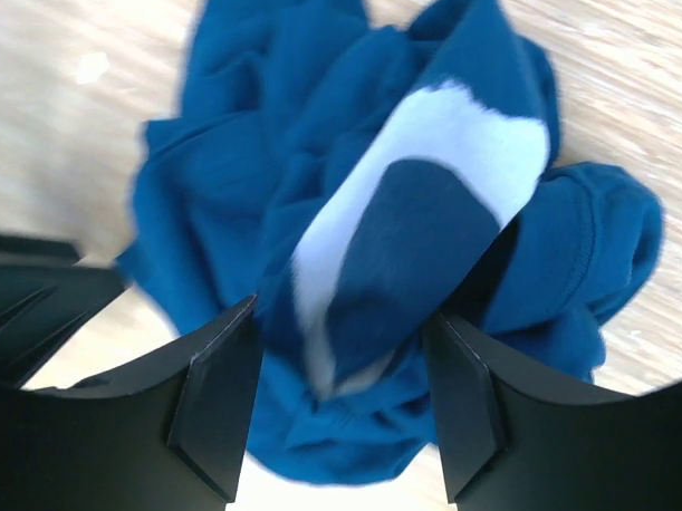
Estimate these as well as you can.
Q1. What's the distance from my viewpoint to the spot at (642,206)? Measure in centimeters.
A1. 14.5 cm.

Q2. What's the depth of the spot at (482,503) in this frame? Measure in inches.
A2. 3.3 in.

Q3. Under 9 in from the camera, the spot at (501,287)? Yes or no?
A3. Yes.

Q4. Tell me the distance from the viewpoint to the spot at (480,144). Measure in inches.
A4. 4.7 in.

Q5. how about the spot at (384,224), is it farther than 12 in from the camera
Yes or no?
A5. No.

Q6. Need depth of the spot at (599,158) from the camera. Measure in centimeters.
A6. 20.5 cm.

